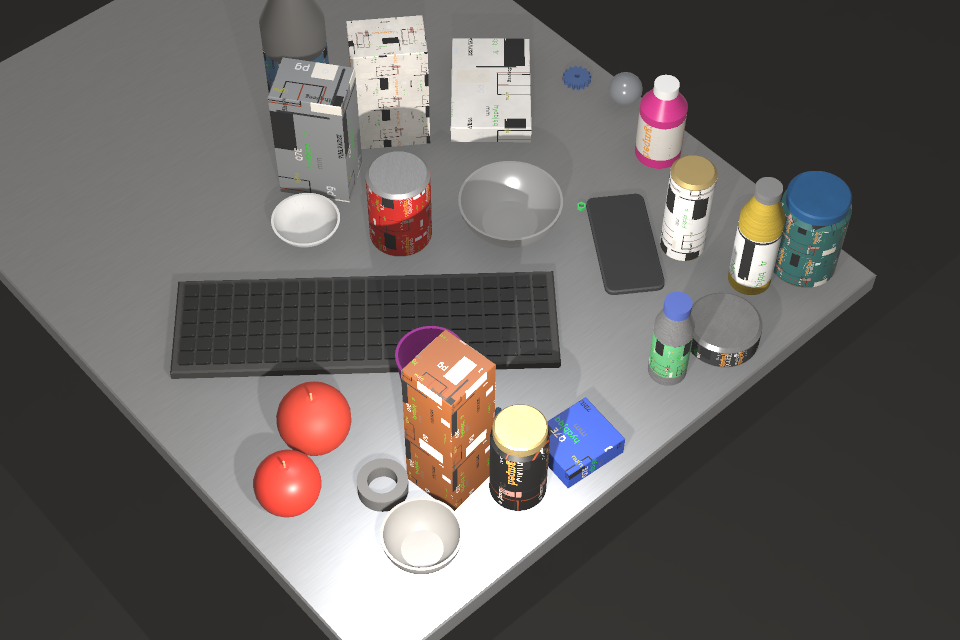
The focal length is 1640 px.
How far from the can at pixel 725,330 is the bottle at pixel 661,124?
I'd say 0.9 feet.
Depth to the point at 70,107, please.
Roughly 6.8 feet from the viewpoint.
distance camera the bottle at pixel 661,124
Maybe 6.4 feet.
